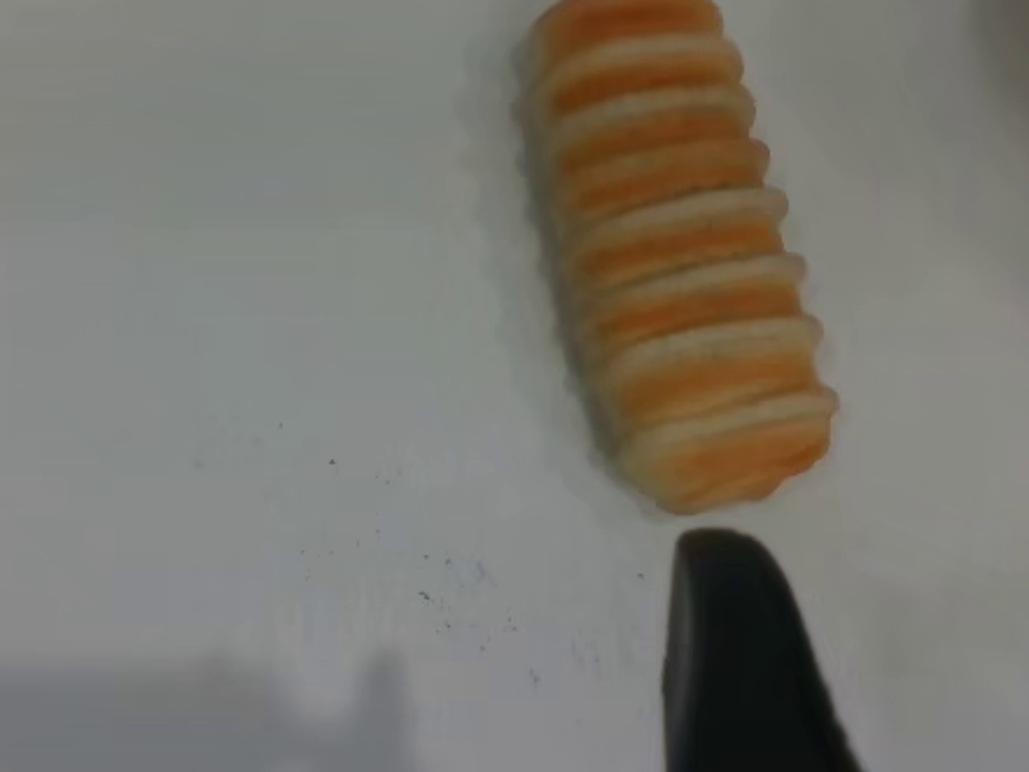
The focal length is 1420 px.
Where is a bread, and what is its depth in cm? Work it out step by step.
Pixel: (696, 337)
Edges: (561, 271), (783, 215)
Span in pixels = √((783 - 561)² + (271 - 215)²) = 229 px
Real span ≈ 5.2 cm
Distance = focal length × real span / span in pixels = 1420 × 5.2 / 229 = 32.2 cm
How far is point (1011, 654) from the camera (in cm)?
35.2
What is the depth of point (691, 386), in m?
0.315
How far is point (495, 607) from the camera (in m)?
0.331
